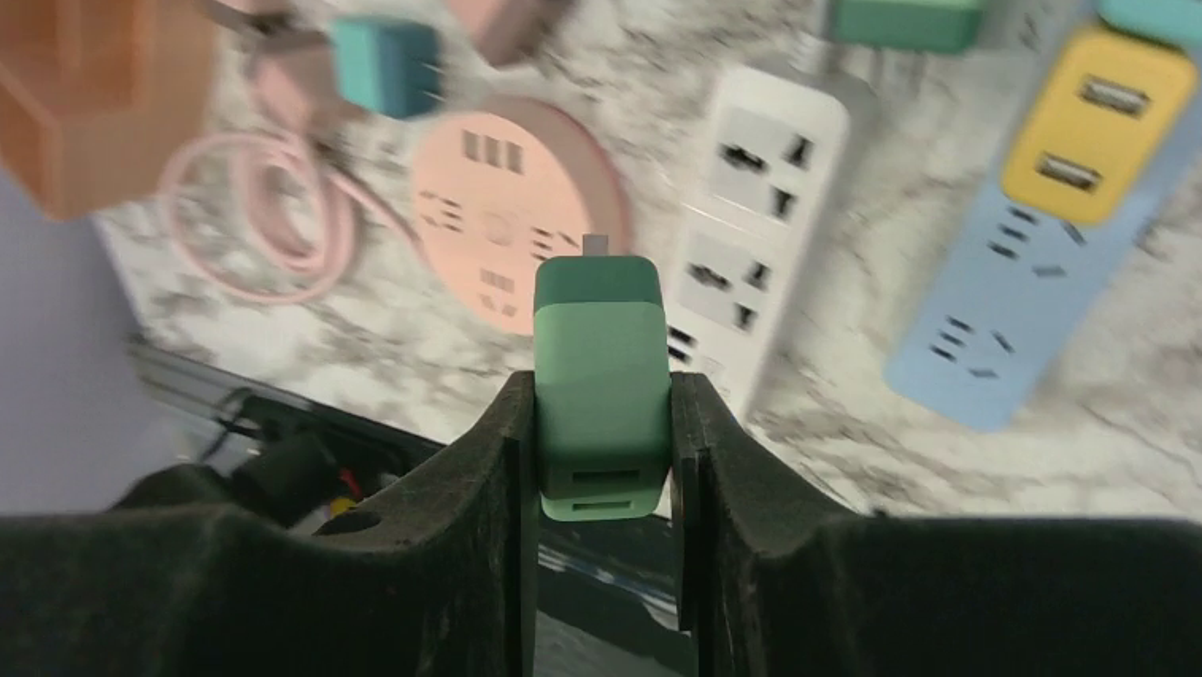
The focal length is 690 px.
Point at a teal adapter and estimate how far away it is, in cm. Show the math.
Pixel: (601, 359)
Endpoints: (598, 256), (605, 518)
Size in the image = sqrt((605 - 598)^2 + (518 - 256)^2) = 262 px
Physical size: about 5.2 cm
Depth = focal length * physical size / size in the image = 690 * 5.2 / 262 = 13.7 cm
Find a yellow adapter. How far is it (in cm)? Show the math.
Pixel: (1120, 88)
Endpoints: (1041, 95), (1151, 155)
Size in the image = sqrt((1151 - 1041)^2 + (155 - 95)^2) = 125 px
Physical size: about 2.6 cm
Depth = focal length * physical size / size in the image = 690 * 2.6 / 125 = 14.4 cm
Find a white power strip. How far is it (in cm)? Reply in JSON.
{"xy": [783, 137], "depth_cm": 22.9}
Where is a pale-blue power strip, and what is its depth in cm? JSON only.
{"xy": [966, 367], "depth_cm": 23.4}
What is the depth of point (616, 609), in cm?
44.1
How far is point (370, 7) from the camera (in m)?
0.34
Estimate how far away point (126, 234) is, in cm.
57.7
